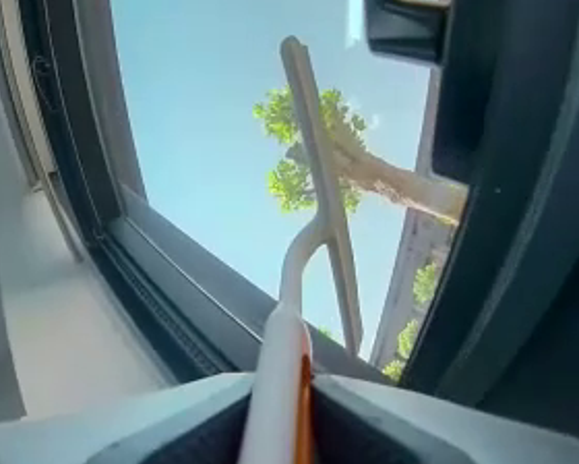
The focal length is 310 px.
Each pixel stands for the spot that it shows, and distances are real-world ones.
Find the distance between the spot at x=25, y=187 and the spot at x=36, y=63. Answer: 34.5 inches
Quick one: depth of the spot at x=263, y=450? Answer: 2.8 inches
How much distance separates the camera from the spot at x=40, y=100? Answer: 18.8 inches
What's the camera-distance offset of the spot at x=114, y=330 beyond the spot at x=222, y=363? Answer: 4.7 inches
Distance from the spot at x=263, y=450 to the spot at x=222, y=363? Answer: 14.2 inches
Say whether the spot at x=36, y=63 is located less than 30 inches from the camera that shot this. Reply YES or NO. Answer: YES
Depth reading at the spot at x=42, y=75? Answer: 17.7 inches
